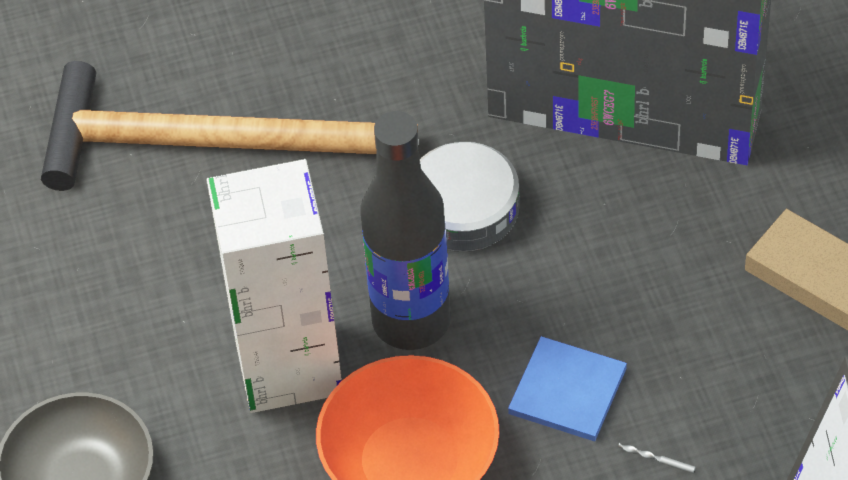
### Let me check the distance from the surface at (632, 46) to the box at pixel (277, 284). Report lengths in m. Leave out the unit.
0.35

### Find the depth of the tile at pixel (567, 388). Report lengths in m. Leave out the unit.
2.05

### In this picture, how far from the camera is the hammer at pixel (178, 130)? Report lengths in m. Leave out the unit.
2.18

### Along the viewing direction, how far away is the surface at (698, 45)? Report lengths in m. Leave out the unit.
2.07

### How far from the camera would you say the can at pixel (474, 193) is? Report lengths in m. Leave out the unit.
2.12

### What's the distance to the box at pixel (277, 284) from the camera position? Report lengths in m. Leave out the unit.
1.93

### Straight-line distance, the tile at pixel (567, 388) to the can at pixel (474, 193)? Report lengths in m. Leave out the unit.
0.18

